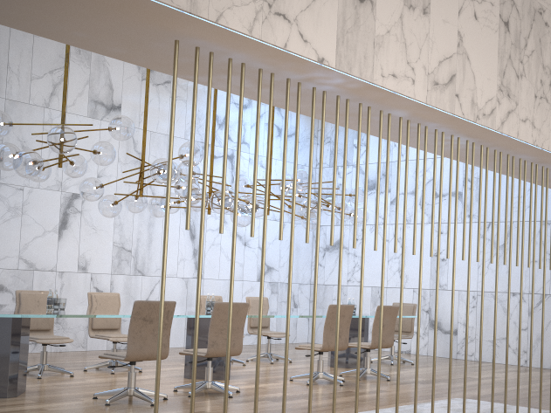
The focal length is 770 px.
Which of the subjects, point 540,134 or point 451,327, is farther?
point 540,134

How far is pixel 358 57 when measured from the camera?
482 cm

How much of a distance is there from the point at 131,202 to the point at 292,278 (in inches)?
278

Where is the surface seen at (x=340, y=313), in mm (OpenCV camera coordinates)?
(809, 1327, 9483)

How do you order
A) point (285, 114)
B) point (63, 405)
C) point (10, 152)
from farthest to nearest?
point (10, 152) → point (63, 405) → point (285, 114)

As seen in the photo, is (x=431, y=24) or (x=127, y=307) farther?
(x=127, y=307)

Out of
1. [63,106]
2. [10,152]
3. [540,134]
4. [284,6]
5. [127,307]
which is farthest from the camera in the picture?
[127,307]

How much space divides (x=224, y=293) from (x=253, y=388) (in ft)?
19.6

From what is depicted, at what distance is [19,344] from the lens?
7.60 metres

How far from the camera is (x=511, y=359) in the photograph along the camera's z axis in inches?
516

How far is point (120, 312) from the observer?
27.1 ft

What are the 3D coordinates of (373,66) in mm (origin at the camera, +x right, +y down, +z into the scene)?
(621, -883, 4926)

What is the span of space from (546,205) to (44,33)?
4989mm

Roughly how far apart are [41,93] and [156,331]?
600 centimetres

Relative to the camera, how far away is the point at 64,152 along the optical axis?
25.4 feet

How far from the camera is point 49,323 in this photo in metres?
9.64

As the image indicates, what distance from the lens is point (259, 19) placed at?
4.20 m

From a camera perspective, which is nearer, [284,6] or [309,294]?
[284,6]

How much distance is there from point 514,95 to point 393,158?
29.6 feet

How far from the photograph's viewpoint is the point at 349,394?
8.65 metres

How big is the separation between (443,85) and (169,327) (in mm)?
3703

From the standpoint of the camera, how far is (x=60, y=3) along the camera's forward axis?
3842mm

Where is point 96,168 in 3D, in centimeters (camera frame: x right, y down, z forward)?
(-289, -60, 1280)
